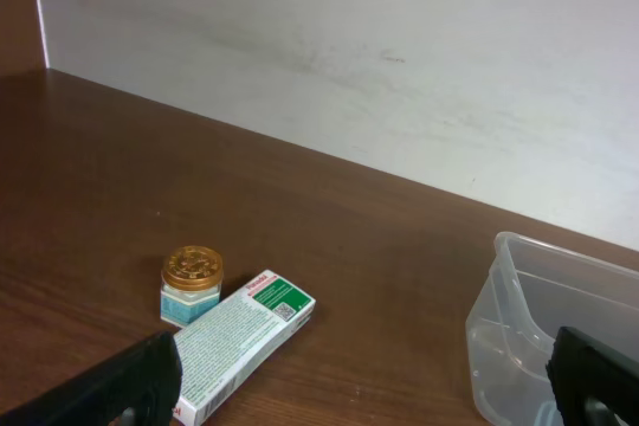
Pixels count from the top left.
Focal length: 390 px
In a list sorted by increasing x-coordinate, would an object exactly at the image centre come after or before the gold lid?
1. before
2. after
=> 2
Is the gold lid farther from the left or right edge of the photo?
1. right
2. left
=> 1
